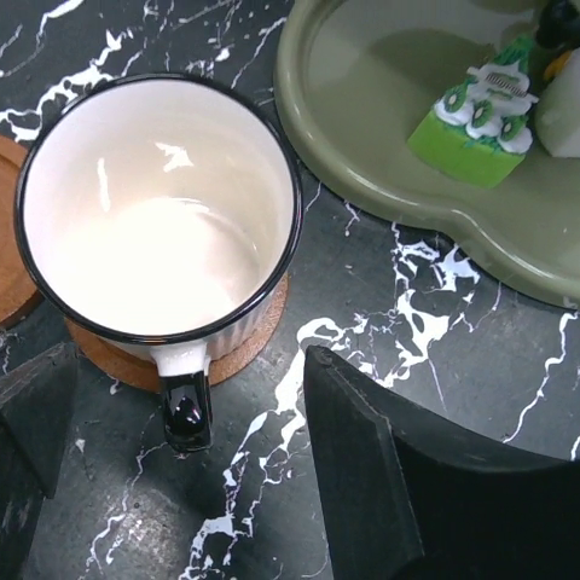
If you counted objects on each side of the photo's vertical midline, which side's count, left or right, would leave out the white mug?
right
To set a sponge in the opposite half of the image from the part of the green stand near (427, 230), should the robot put it in the right or left half?
left
To get the white mug out of the picture by the longest sideways route, do I slide it right or left?
right
